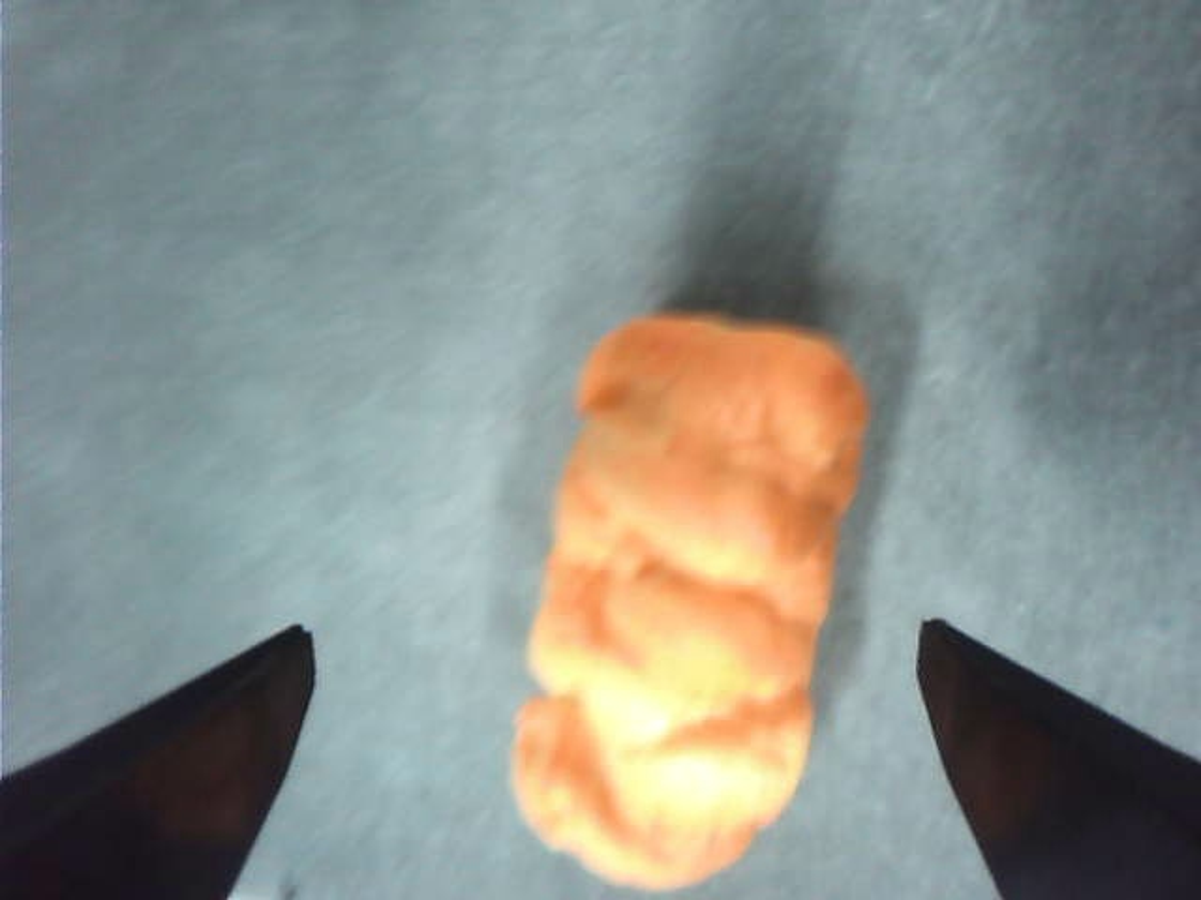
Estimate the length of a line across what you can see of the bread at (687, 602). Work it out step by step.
Actual size ~ 5.6 cm
Edges: (542, 576), (821, 627)
Apparent size = sqrt((821 - 542)**2 + (627 - 576)**2) = 284 px
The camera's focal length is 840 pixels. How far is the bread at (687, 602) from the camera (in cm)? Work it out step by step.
Distance = focal length * actual size / apparent size = 840 * 5.6 / 284 = 16.6 cm
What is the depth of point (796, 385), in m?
0.152
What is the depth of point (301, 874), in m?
0.236
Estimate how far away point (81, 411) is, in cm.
24.3
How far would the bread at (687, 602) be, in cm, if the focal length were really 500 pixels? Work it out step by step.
Distance = focal length * actual size / apparent size = 500 * 5.6 / 284 = 9.9 cm
